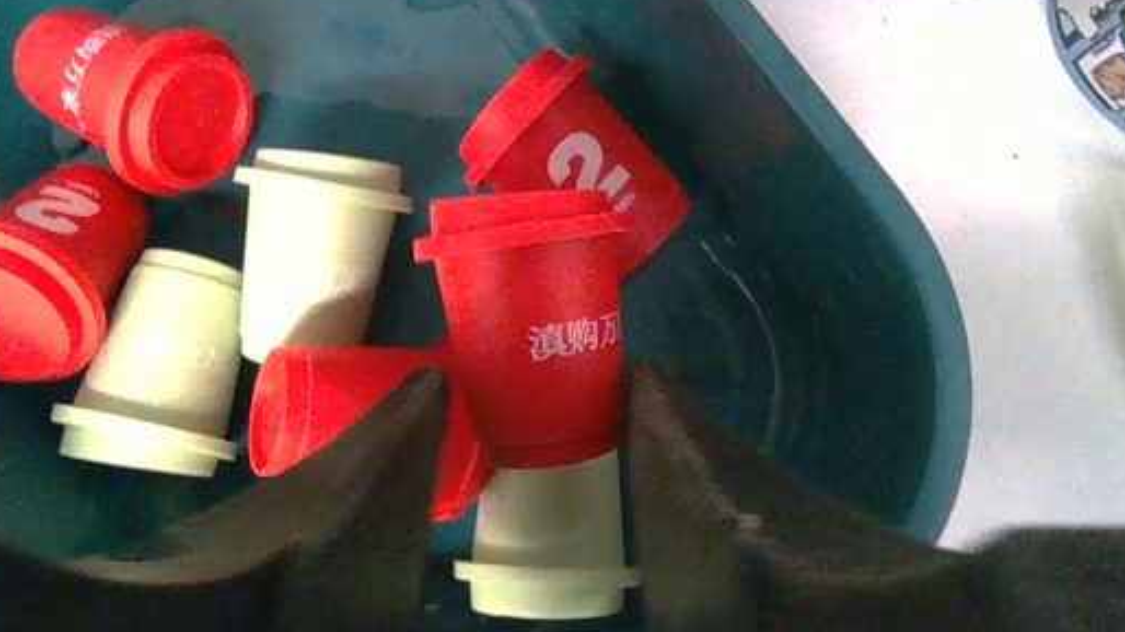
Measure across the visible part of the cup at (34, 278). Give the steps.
Real size ≈ 3.5 cm
Endpoints: (1, 207), (78, 371)
Size in pixels = sqrt((78 - 1)^2 + (371 - 207)^2) = 181 px
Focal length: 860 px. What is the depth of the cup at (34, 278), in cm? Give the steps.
Depth = focal length * real size / size in pixels = 860 * 3.5 / 181 = 16.6 cm
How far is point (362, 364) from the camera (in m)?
0.16
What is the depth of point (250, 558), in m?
0.07
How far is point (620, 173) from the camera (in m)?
0.17
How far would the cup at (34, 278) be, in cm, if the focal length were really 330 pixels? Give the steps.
Depth = focal length * real size / size in pixels = 330 * 3.5 / 181 = 6.4 cm
